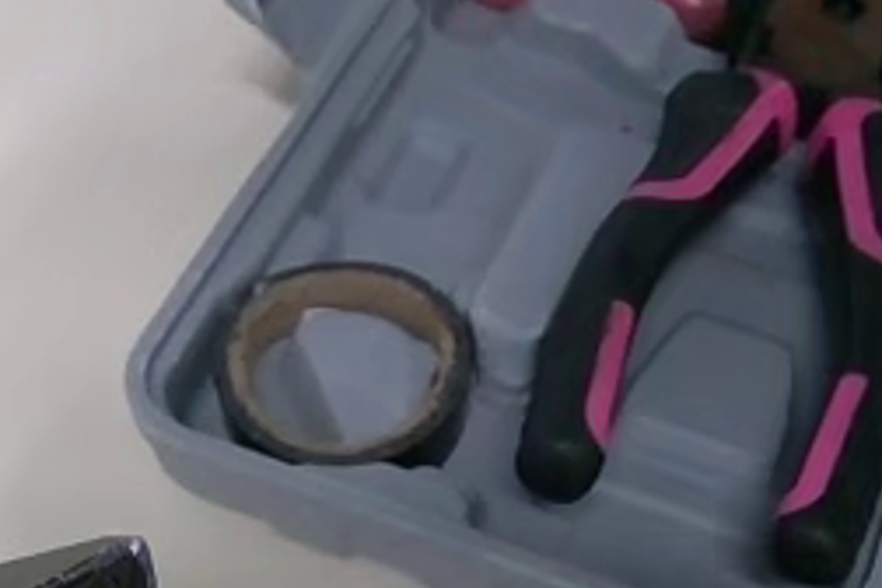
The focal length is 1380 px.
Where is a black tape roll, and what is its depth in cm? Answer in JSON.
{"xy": [337, 285], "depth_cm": 23.3}
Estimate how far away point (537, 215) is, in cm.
24.6
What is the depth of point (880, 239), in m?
0.227
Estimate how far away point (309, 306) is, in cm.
23.4
